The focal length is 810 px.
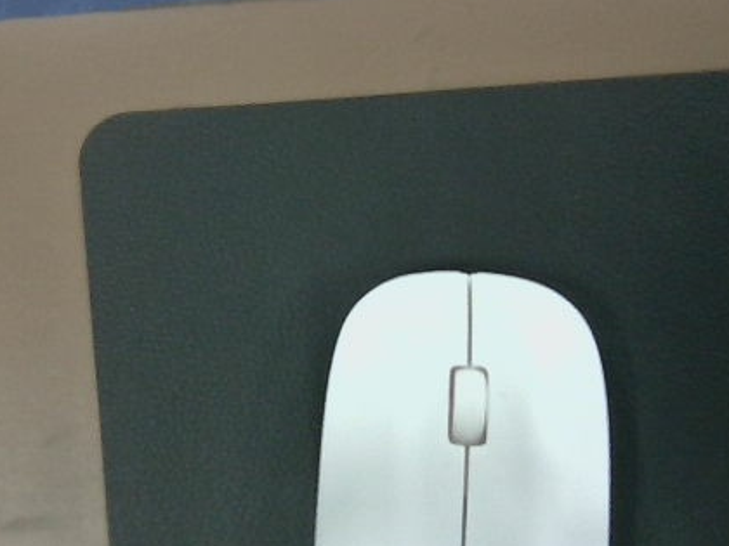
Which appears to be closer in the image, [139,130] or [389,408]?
[389,408]

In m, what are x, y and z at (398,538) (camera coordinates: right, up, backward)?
(0.007, -0.052, -0.156)

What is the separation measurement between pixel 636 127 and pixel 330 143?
2.64 inches

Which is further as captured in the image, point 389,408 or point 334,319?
point 334,319

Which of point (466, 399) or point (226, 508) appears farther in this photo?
point (226, 508)

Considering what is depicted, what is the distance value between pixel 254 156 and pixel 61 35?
0.051 metres

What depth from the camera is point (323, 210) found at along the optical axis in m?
0.179

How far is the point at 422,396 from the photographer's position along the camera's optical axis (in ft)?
0.518

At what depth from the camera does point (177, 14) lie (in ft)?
0.598

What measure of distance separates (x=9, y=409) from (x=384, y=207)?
9.5 cm

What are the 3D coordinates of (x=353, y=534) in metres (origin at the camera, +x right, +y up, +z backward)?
(-0.002, -0.052, -0.157)

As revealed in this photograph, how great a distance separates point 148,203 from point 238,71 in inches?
1.39

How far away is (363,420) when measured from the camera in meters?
0.158

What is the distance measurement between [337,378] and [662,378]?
0.238 ft

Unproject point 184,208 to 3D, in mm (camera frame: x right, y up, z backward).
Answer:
(-40, 14, -180)

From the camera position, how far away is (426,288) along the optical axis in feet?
0.533

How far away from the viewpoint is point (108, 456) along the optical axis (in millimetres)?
179

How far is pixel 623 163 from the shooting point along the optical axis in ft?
0.580

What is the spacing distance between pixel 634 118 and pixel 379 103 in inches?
2.21

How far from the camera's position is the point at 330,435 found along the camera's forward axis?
15.8 cm

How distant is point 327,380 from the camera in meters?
0.178
